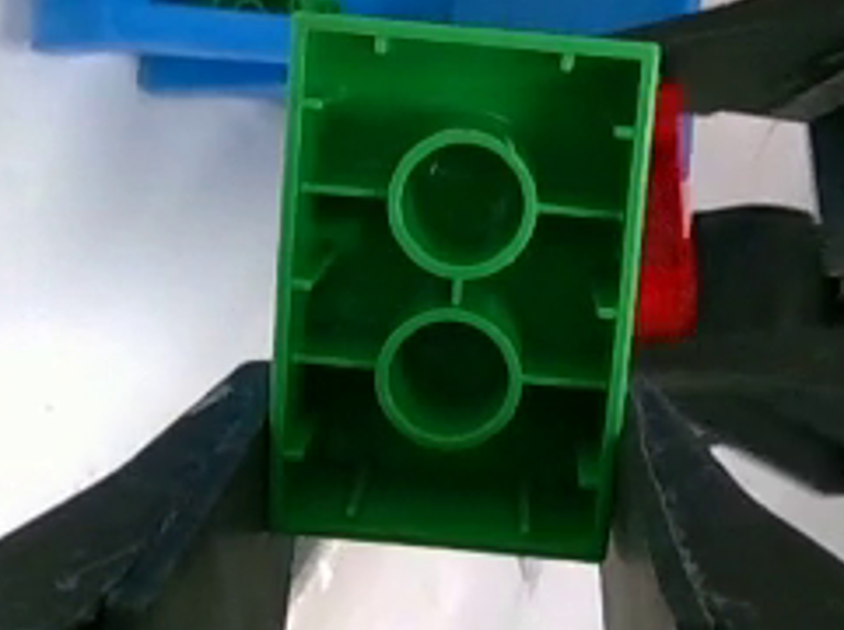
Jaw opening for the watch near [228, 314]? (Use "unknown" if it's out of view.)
unknown

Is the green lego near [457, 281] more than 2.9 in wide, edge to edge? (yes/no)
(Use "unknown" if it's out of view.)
No.

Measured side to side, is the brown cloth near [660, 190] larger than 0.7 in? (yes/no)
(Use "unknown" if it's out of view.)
unknown

